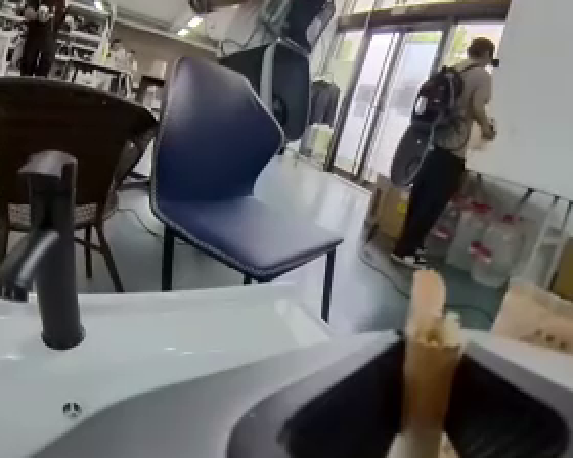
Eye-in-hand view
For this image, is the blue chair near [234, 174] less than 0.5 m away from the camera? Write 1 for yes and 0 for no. 0
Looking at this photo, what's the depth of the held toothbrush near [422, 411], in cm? I'd say 8.8 cm.
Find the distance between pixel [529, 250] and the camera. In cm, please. Depth: 161.7 cm.
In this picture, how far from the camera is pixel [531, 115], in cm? Roughly 183.2 cm.
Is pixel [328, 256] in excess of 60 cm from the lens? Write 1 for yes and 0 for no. 1
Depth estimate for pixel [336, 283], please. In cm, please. 160.6 cm, roughly.
